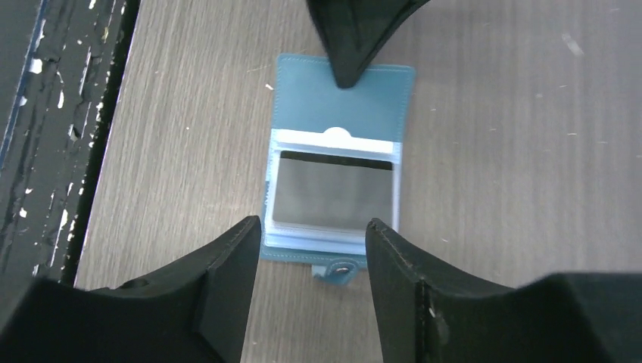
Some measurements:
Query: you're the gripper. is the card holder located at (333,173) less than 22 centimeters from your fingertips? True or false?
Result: true
